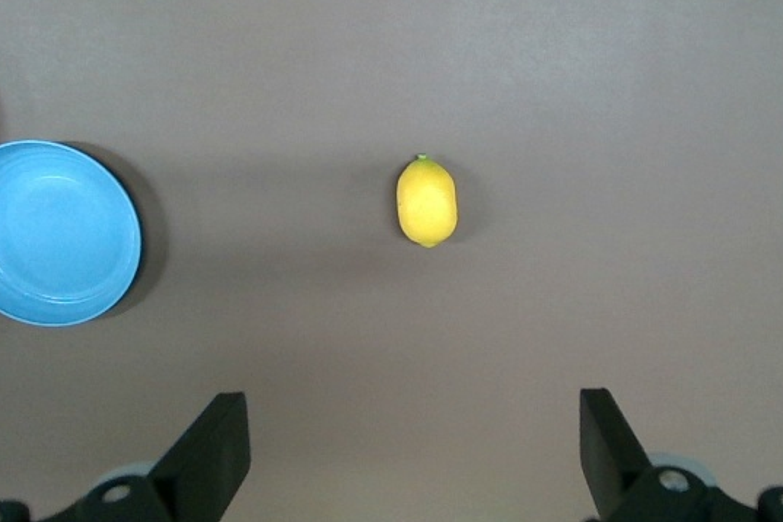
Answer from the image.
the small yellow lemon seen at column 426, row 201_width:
6.1 centimeters
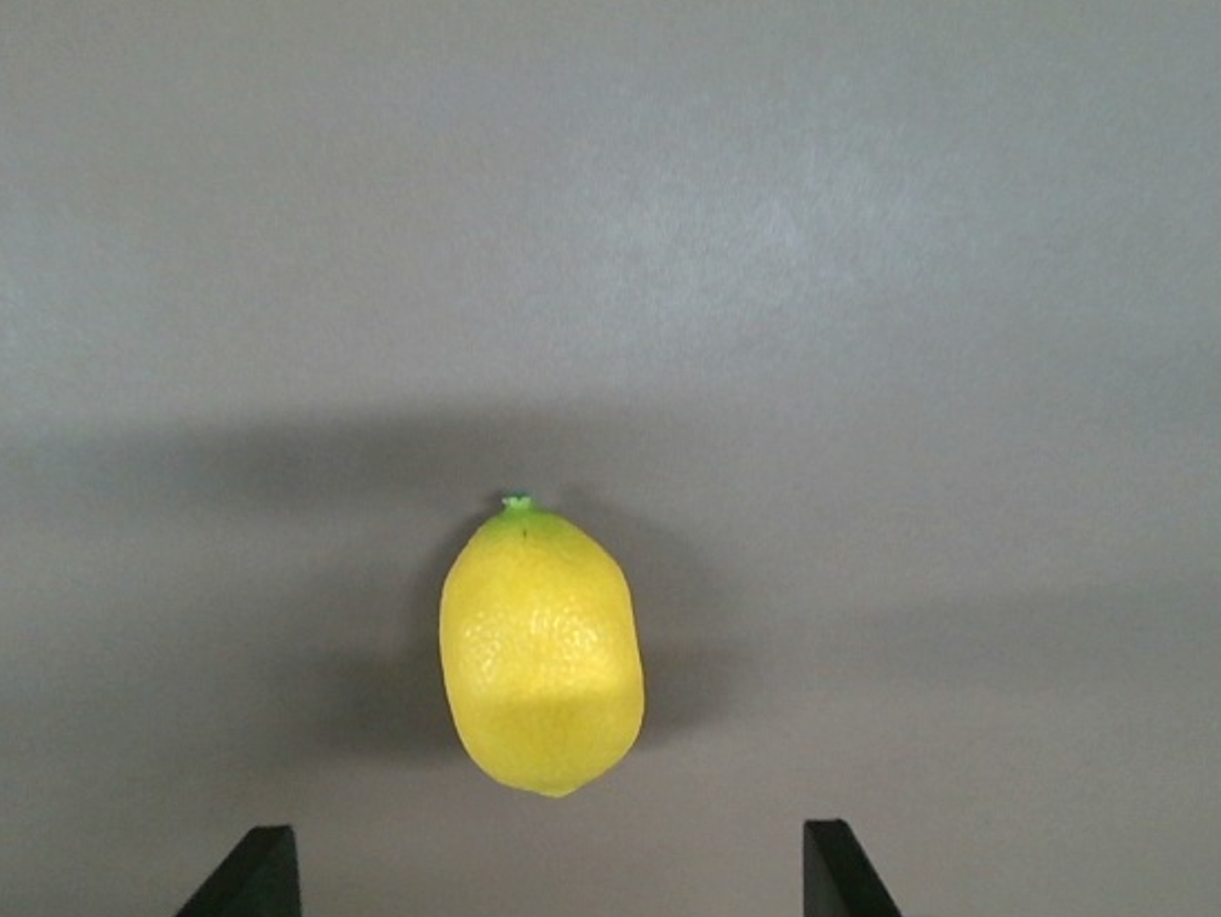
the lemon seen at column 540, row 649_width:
5.8 centimeters
